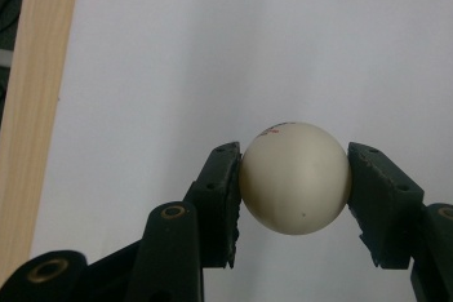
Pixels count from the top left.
gripper opening for the white ball ... 1.4 inches
